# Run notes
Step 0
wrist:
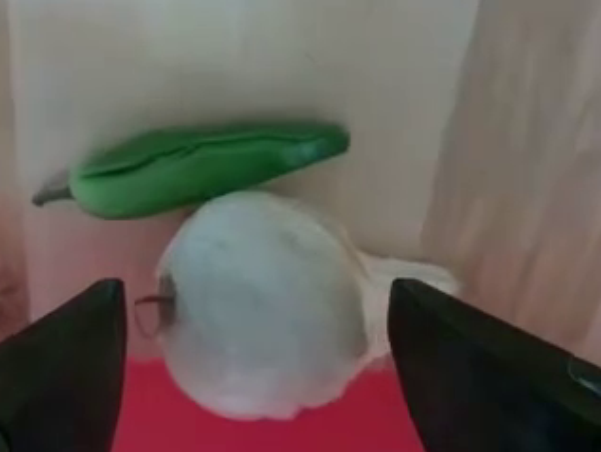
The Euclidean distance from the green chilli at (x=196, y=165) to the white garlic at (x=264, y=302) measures 1 in.
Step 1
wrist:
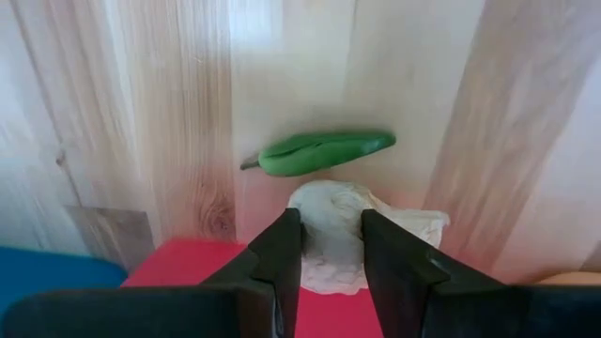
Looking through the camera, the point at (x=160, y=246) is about 6 in away.
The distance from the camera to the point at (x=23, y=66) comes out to 5 in.
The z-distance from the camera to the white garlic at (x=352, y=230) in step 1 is 4 in.
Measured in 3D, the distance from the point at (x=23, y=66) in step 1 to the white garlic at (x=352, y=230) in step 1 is 6 in.
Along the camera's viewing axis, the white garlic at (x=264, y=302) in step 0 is 4 in out.
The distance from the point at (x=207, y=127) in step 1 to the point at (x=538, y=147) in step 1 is 5 in.
